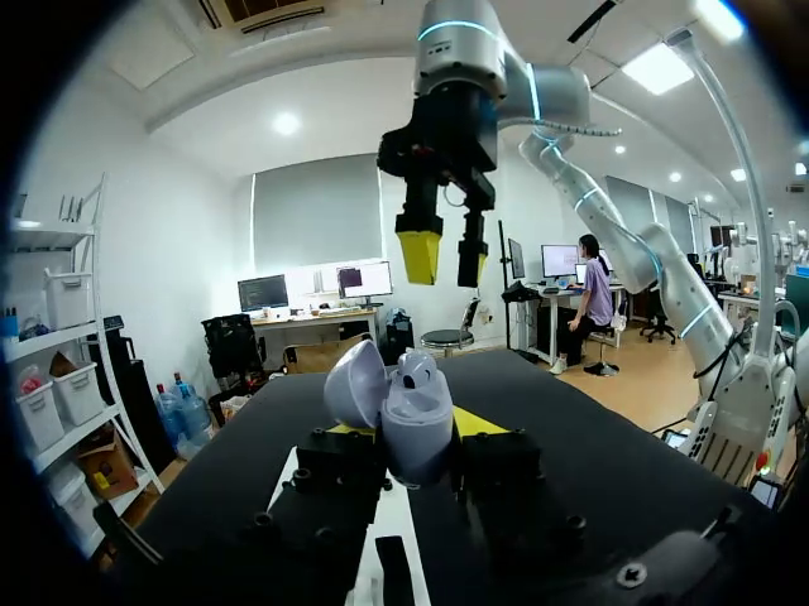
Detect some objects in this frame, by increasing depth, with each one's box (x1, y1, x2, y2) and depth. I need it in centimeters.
- black office chair: [421, 298, 479, 357]; 166.7 cm
- computer monitor: [508, 239, 526, 279]; 234.6 cm
- computer monitor: [238, 275, 289, 312]; 251.1 cm
- computer monitor: [542, 245, 579, 278]; 256.9 cm
- gray window blind: [253, 154, 383, 275]; 270.0 cm
- computer monitor: [338, 261, 392, 304]; 272.0 cm
- white desk: [517, 284, 624, 365]; 280.0 cm

